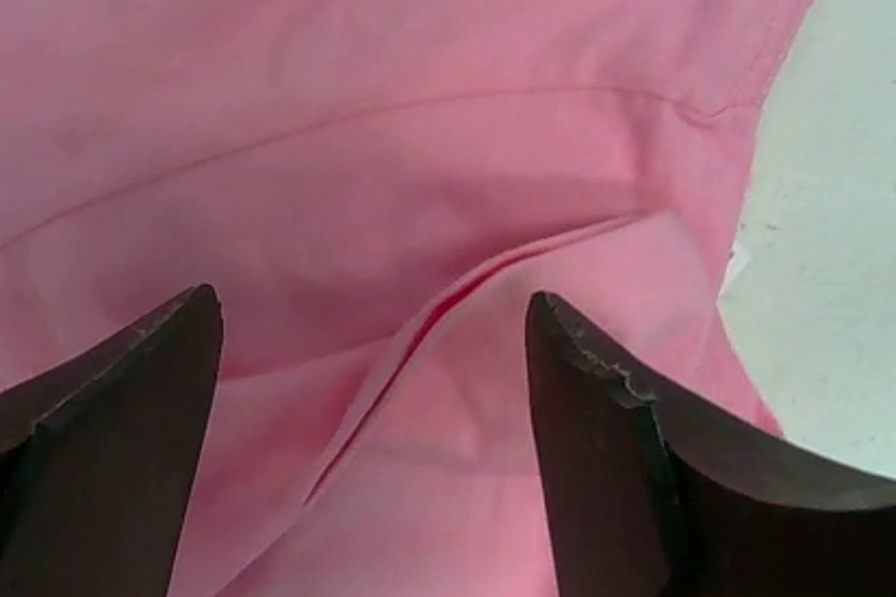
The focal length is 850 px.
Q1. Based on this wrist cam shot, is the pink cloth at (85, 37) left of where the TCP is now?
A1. yes

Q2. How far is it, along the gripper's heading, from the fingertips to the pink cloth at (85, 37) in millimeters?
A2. 81 mm

